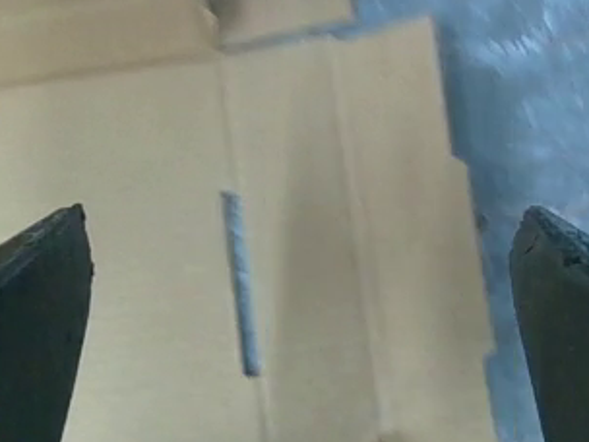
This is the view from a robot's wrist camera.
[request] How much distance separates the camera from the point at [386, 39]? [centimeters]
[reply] 23.1
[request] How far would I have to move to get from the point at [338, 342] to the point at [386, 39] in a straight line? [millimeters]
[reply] 84
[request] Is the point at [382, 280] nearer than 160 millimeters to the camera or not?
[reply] No.
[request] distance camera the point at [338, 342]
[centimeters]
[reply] 23.1
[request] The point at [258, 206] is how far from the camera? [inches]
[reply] 9.2
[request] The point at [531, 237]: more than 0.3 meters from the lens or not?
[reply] No.
